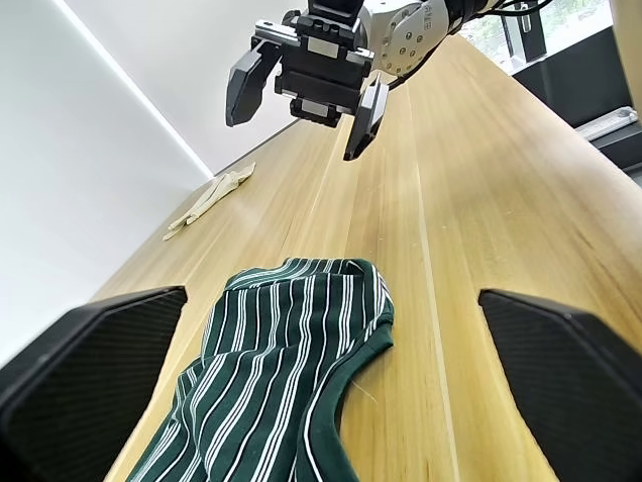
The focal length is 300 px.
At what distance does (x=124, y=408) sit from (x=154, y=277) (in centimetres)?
62.1

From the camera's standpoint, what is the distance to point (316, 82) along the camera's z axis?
22.5 cm

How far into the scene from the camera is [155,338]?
7.6 cm

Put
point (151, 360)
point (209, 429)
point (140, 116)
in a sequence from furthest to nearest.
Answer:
point (140, 116) > point (209, 429) > point (151, 360)

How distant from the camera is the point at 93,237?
821mm

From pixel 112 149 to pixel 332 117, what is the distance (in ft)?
3.079

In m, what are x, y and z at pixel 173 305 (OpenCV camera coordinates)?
(-0.041, 0.018, 0.084)

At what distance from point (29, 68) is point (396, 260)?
1.055 meters

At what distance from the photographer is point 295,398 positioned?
0.692ft

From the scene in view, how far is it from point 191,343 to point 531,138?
1.370 ft

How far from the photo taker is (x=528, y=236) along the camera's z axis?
0.213 metres

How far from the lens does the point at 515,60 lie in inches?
44.47

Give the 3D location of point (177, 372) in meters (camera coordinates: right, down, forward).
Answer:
(-0.155, 0.142, 0.325)

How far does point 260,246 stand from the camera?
44.7 cm

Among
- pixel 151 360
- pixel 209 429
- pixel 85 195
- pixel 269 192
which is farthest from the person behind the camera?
pixel 85 195

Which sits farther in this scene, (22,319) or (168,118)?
(168,118)

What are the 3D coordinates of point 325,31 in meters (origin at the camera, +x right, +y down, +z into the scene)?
(0.003, -0.135, 0.207)

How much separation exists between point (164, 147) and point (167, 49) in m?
0.287

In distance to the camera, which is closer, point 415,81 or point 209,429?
point 209,429

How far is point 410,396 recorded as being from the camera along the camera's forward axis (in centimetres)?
17.4

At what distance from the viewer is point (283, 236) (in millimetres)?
432

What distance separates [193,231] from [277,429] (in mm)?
589

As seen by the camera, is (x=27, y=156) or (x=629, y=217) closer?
(x=629, y=217)
